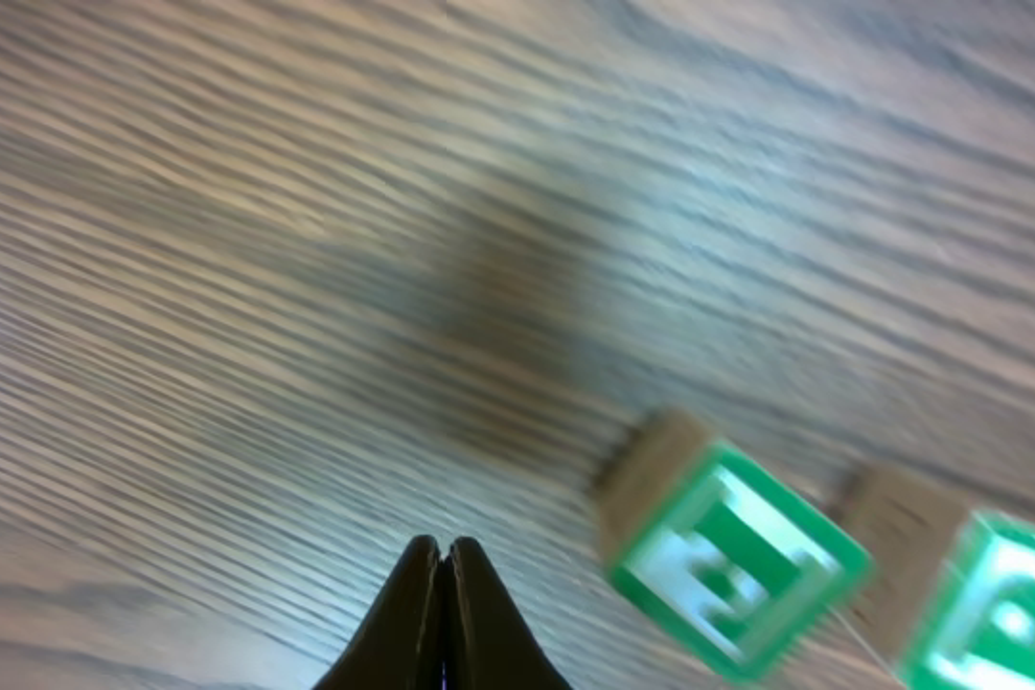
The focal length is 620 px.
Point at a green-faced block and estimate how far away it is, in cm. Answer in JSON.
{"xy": [735, 564], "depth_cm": 9.4}
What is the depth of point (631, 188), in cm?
12.2
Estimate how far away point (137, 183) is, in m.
0.138
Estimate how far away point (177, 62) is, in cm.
13.4
